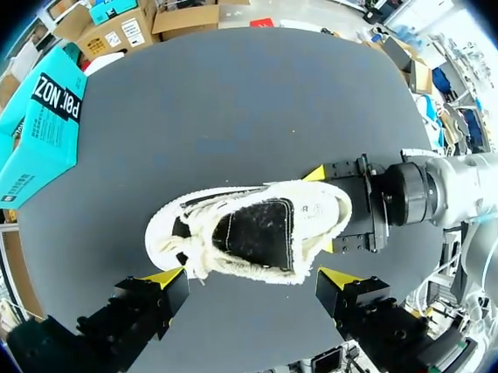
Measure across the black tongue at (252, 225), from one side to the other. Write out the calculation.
Physical span ~ 5.1 cm
Edge pixels: (252, 204), (252, 264)
Span in the image = 264 - 204 = 60 px
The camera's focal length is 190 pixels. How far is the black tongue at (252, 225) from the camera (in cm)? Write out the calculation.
Depth = focal length * physical span / span in the image = 190 * 5.1 / 60 = 16.1 cm
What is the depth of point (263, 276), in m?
0.150
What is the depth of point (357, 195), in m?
0.231
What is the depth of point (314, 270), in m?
0.259
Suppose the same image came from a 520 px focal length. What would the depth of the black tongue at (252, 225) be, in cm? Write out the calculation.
Depth = focal length * physical span / span in the image = 520 * 5.1 / 60 = 44.2 cm
